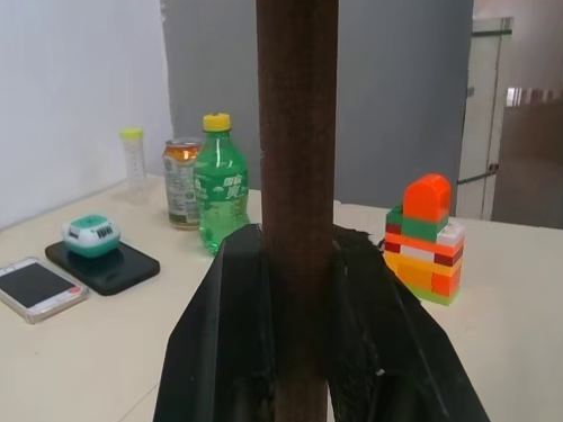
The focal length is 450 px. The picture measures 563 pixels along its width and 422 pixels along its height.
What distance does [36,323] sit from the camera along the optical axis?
0.400 meters

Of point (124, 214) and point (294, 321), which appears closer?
point (294, 321)

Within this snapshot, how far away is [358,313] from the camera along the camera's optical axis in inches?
2.64

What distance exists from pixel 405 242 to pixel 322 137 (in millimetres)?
357

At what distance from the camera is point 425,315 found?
6.9cm

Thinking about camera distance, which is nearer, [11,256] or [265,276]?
[265,276]

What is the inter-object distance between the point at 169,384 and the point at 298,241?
31mm

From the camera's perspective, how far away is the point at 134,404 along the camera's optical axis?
306mm

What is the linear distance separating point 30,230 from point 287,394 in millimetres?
625

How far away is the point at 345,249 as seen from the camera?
0.269 feet

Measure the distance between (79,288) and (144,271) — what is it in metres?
0.067

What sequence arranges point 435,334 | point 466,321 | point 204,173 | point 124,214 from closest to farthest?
point 435,334 < point 466,321 < point 204,173 < point 124,214

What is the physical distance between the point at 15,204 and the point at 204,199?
0.325m

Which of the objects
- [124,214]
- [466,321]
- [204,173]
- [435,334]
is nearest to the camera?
[435,334]

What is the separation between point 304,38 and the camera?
0.227 feet

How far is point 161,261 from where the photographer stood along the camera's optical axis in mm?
510

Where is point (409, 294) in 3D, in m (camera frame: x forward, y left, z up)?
(0.072, -0.020, -0.013)

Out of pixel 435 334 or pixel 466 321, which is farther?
pixel 466 321

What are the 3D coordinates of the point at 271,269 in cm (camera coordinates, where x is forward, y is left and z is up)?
(7.9, 0.2, -1.0)

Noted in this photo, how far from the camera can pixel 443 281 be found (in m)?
0.401

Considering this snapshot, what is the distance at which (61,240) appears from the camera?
1.862 feet

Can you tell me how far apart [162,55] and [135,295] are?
540mm

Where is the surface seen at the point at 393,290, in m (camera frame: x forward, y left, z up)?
(0.072, -0.018, -0.013)
